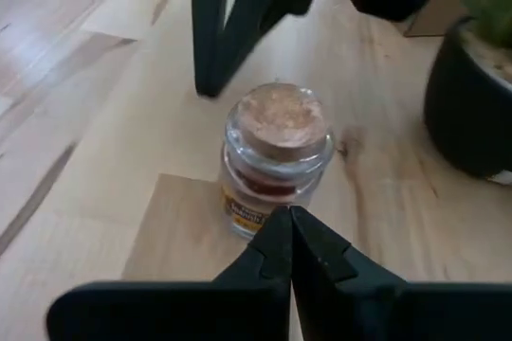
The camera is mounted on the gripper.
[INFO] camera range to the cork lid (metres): 0.105
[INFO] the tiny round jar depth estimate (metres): 0.100
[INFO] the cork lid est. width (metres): 0.030
